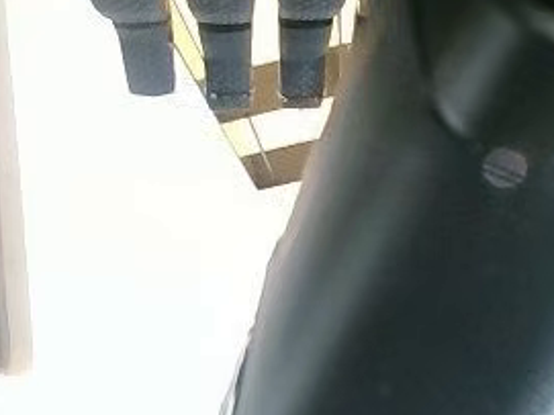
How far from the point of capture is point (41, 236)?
15.67 inches

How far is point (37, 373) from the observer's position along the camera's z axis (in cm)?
34.9

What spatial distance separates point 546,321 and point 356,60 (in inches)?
1.27

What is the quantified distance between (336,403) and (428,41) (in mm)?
42

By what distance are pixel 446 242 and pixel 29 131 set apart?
40.8cm

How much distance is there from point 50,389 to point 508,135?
0.36 meters

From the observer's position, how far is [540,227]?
56 millimetres

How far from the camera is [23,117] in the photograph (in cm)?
41.2

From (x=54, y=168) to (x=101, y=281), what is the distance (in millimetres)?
89

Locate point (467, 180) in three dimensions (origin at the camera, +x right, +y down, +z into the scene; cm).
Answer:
(1.7, -0.2, 5.5)

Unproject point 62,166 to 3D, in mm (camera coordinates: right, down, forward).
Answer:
(-157, -30, 454)

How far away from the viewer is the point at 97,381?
1.383 ft

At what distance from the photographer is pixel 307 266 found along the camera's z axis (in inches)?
2.67

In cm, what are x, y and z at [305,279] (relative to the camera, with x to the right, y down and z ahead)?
(0.3, 0.8, 6.8)

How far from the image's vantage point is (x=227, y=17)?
0.424 ft

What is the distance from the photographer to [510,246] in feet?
0.19

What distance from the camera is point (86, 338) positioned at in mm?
422
